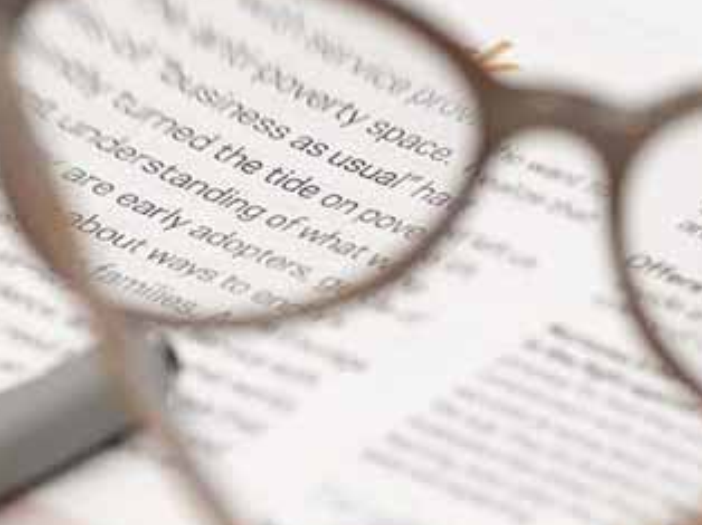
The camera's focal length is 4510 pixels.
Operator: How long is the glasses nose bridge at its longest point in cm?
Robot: I'd say 1.7 centimeters.
